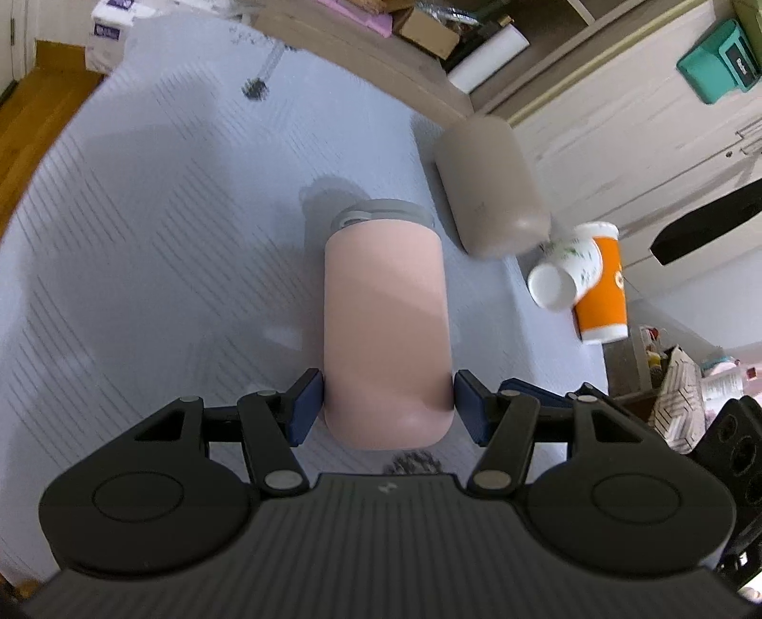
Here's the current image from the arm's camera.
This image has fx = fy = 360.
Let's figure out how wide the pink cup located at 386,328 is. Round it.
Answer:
around 2 inches
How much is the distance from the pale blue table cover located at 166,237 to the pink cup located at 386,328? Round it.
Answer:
around 5 inches
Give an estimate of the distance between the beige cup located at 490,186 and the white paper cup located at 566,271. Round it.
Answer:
around 5 inches
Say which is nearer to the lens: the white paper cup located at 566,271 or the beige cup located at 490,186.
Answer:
the beige cup
